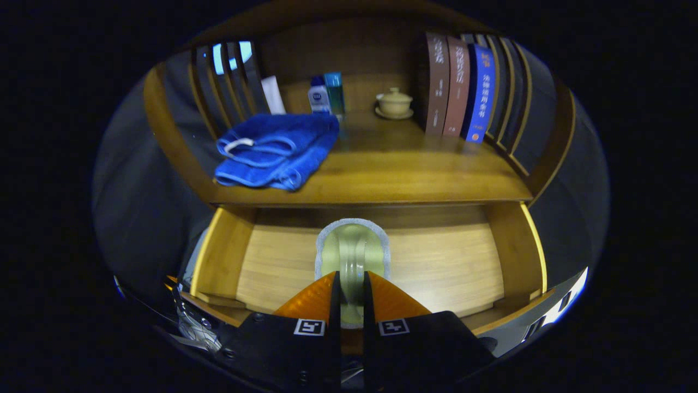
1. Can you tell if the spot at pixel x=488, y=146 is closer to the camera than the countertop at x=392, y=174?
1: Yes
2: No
2
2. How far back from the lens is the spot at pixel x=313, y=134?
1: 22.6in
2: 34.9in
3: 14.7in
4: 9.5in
4
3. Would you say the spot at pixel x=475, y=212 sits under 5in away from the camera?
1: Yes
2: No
2
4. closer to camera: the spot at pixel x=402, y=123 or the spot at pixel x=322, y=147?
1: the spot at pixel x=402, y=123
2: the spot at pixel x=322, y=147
2
